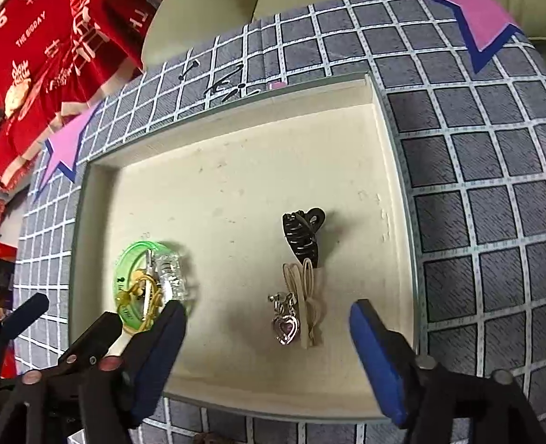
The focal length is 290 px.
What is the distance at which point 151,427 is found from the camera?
194 millimetres

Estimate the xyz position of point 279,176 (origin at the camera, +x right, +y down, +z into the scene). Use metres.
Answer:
(0.005, -0.033, 0.207)

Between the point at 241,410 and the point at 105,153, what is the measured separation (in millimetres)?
262

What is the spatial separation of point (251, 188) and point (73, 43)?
2.569 feet

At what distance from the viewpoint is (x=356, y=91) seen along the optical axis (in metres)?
0.183

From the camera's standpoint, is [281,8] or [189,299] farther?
[281,8]

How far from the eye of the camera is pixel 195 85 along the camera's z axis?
27.5 centimetres

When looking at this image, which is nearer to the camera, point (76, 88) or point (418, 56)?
point (418, 56)

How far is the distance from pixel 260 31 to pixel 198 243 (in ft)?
0.754

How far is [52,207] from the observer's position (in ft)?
1.116

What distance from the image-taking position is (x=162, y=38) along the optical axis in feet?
1.501

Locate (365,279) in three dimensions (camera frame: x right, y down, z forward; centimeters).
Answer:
(5.6, 3.5, 16.8)

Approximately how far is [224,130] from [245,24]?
31.9cm

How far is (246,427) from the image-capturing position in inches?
6.64

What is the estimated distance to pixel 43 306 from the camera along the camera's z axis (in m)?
0.192

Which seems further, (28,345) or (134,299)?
(28,345)

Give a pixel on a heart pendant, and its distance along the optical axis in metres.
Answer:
(286, 326), 0.176 metres

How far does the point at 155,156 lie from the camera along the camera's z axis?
26.3 cm
